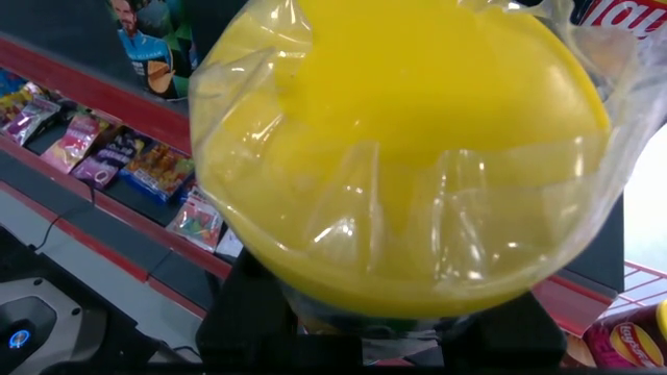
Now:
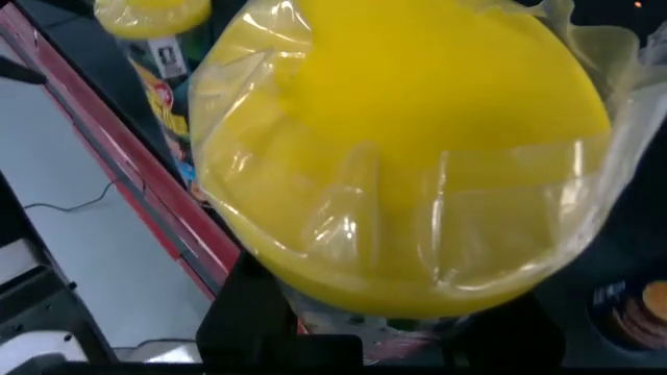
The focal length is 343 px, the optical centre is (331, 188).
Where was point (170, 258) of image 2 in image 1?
[138, 282]
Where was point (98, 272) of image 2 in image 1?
hidden
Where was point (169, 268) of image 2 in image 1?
[138, 292]
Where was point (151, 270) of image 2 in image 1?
[119, 300]
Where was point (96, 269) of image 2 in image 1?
hidden
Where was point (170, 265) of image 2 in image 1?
[139, 289]
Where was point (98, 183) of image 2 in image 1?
[37, 229]
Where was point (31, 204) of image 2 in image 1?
out of view
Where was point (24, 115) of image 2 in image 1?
out of view
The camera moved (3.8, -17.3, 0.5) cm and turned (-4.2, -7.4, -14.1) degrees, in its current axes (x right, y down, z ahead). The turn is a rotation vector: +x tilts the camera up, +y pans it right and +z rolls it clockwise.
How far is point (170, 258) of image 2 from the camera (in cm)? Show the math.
Match in image 1: (138, 282)
Lens distortion: small
Without the rotation = (138, 282) rotated by (4.2, 7.4, 14.1) degrees = (182, 210)
Shift in y = 210 - 258 = -48 px
Pixels from centre = 210 - 188 = 22 px
Depth = (focal length * move down - pixels from centre * move ahead) / shift = (343 * (-17.3) - 22 * 0.5) / (-48) = (-5933.9 - 11) / (-48) = -5944.9 / (-48) = 123.9 cm
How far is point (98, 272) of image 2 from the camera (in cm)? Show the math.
Match in image 1: hidden, so can't triangulate
Estimated depth ≈ 121.0 cm
